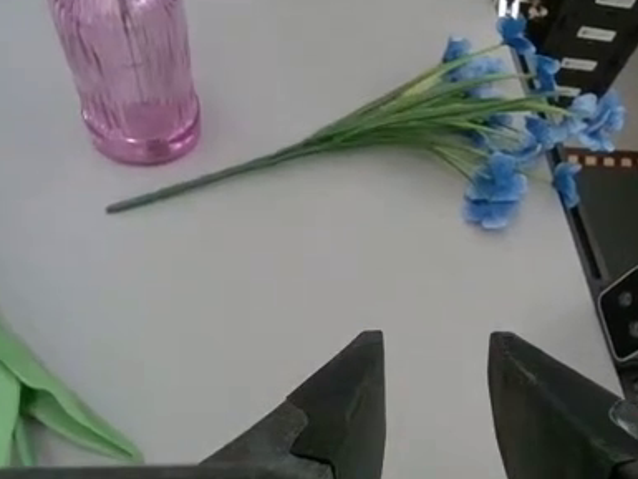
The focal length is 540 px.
| viewer distance to pixel (395, 290) | 30.1 centimeters. |
| viewer distance to the pink vase at (126, 62) | 28.3 centimeters. |
| viewer distance to pixel (141, 189) | 32.4 centimeters. |
